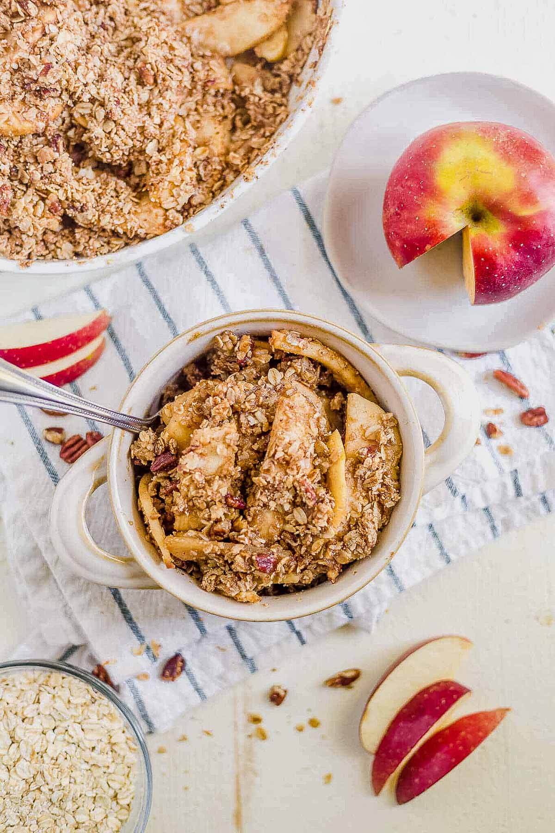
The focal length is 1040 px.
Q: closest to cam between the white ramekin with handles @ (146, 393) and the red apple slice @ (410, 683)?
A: white ramekin with handles
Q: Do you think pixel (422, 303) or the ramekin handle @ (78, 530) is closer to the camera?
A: ramekin handle @ (78, 530)
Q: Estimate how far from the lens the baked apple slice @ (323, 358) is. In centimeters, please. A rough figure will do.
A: 42
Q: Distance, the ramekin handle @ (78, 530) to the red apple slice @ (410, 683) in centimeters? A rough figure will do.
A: 19
